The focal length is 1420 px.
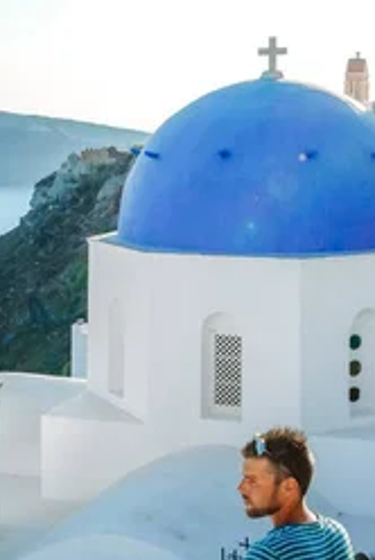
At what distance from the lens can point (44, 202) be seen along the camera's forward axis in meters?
58.7

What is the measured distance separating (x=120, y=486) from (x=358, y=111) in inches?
191

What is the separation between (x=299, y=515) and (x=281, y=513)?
0.20ft

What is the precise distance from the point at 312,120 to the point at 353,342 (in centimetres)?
237

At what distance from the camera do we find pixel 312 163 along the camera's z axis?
1471cm

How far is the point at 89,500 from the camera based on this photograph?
15207 mm

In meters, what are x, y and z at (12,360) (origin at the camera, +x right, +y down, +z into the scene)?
(-6.13, 2.81, 49.60)

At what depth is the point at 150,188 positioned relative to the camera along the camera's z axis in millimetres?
15391

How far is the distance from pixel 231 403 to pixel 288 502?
35.5 feet

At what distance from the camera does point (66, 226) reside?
5547 centimetres

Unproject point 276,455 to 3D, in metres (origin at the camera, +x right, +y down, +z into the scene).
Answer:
(0.25, 0.48, 3.88)

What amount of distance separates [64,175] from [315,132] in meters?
44.2

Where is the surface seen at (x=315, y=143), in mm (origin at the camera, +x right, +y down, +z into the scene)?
(1331, -1422, 14842)

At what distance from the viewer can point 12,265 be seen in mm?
56452

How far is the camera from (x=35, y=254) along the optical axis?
55.4m

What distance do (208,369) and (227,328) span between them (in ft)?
1.55

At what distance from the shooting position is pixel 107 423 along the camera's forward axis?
15.0 m

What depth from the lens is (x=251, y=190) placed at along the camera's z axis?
14.7 metres
